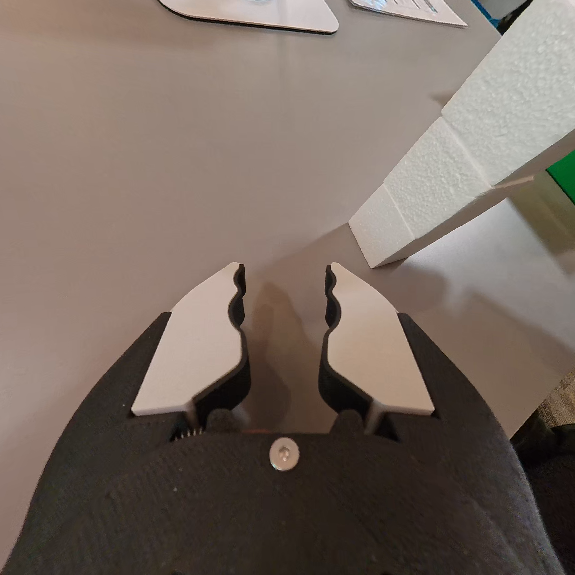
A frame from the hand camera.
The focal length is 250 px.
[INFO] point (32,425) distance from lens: 11.9 centimeters
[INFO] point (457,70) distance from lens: 39.3 centimeters
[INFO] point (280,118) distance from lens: 23.9 centimeters
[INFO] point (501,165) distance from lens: 11.6 centimeters
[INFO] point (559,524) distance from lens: 18.5 centimeters
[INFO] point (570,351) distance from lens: 24.6 centimeters
